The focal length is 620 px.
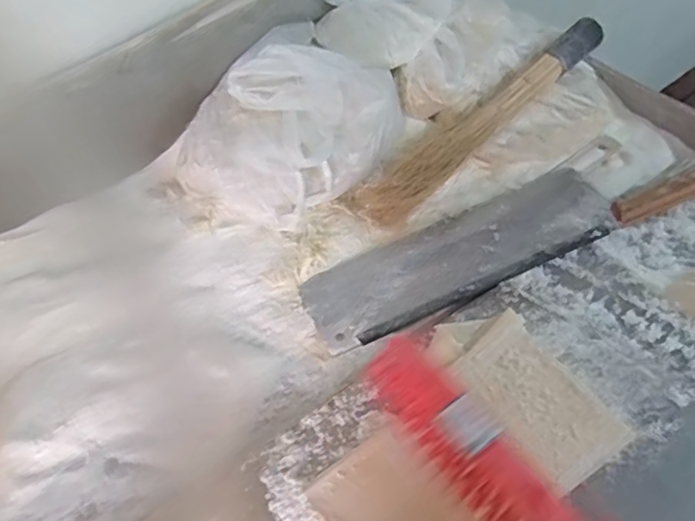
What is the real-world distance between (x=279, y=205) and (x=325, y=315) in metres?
0.141

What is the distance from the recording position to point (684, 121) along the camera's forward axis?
762 millimetres

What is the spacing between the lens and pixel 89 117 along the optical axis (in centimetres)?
67.7

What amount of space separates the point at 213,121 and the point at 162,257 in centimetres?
17.3

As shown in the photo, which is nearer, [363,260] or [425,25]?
[363,260]

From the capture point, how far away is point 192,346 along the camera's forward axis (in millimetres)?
637

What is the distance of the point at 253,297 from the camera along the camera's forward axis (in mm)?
678

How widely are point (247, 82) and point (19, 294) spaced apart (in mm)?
345

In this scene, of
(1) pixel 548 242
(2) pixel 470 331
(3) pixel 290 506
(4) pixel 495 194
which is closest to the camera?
(3) pixel 290 506

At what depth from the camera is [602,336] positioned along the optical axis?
0.605m

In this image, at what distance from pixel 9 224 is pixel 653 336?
694mm

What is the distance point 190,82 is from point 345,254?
0.280m

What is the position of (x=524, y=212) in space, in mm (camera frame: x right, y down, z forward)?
(200, -54, 708)

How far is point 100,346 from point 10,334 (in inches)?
3.80

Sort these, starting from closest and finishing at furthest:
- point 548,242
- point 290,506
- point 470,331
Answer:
1. point 290,506
2. point 470,331
3. point 548,242

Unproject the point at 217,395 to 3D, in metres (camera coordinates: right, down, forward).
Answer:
(-0.128, 0.133, 0.606)

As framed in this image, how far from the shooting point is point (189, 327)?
25.65 inches

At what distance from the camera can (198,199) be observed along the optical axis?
0.725 meters

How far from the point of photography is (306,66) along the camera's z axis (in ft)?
2.210

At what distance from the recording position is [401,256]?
27.14 inches

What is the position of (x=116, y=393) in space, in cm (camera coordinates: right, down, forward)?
(-23.6, 13.6, 62.8)

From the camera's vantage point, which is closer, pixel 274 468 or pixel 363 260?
pixel 274 468

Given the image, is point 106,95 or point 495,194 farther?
point 495,194
